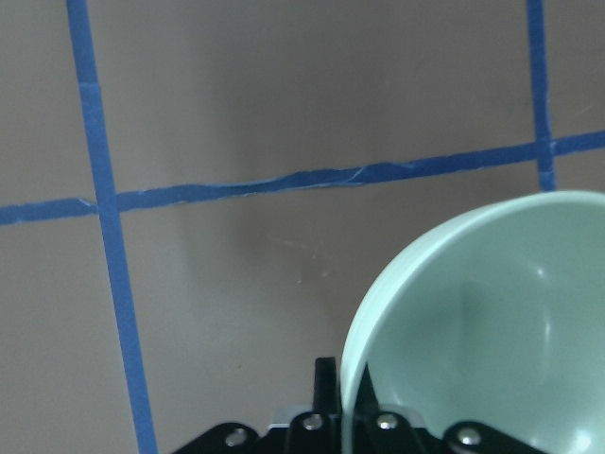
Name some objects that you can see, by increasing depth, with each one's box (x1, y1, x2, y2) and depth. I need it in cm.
1. blue tape: [67, 0, 158, 454]; 22.3 cm
2. blue tape: [0, 199, 97, 225]; 22.4 cm
3. blue tape: [117, 143, 537, 212]; 23.9 cm
4. blue tape: [527, 0, 557, 191]; 24.6 cm
5. blue tape: [554, 131, 605, 156]; 25.0 cm

